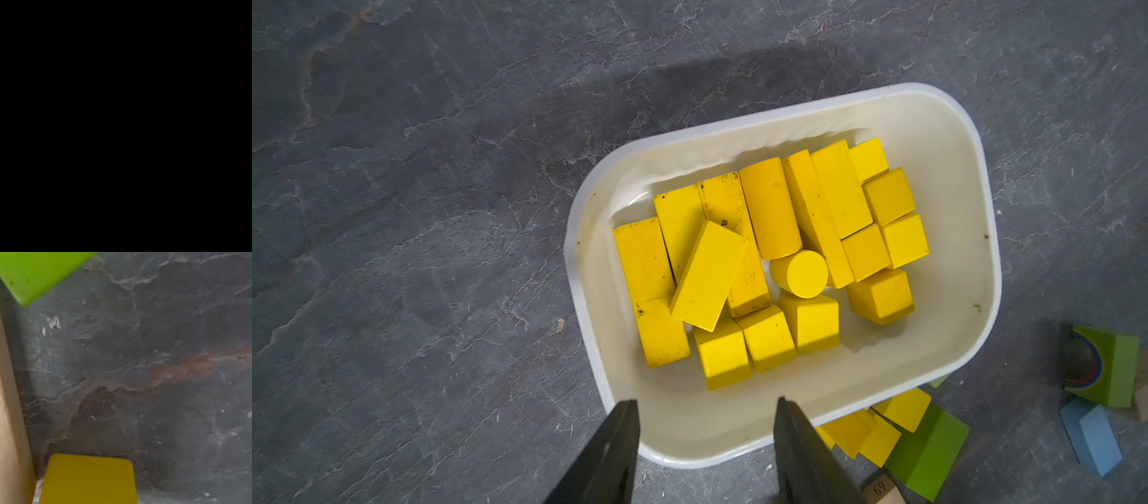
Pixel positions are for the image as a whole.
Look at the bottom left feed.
[request] distance camera point (229, 298)
(A) 0.109m
(B) 0.170m
[reply] A
[request] What's the depth to point (110, 325)?
(A) 0.055m
(B) 0.108m
[reply] B
[request] Depth check: is point (233, 428) in front of point (134, 264) from the camera's point of view?
(A) No
(B) Yes
[reply] A
